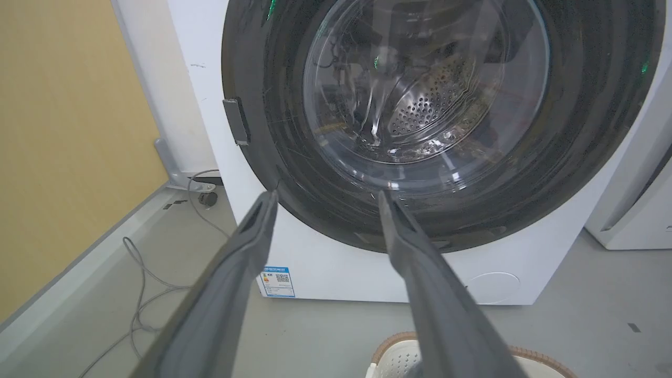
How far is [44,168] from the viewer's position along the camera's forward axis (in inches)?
24.35

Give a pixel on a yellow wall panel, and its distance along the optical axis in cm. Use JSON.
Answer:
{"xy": [63, 130], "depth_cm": 65.4}

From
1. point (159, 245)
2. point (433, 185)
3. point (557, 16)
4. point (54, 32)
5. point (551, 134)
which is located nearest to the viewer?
point (557, 16)

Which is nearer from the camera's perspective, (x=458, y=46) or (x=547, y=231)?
(x=458, y=46)

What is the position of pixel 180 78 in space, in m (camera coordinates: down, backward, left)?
(-0.357, -0.875, 0.527)

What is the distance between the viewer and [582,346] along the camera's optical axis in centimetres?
48.3

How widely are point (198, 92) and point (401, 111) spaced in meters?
0.29

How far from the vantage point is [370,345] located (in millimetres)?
521

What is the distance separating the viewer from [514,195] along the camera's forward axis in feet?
1.18

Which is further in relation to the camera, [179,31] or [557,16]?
[179,31]

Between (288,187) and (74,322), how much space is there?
73.1 centimetres

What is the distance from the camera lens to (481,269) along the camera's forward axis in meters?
0.49

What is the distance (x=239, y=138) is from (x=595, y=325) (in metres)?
0.80

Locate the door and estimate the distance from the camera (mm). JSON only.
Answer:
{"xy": [592, 158], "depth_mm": 306}

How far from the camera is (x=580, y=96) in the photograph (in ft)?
0.93

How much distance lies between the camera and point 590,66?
26.5 centimetres

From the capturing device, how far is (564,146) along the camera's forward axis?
311 mm

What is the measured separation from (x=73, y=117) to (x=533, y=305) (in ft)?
4.17

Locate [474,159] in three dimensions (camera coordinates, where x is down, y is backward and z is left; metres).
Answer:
(-0.033, -0.389, -0.217)
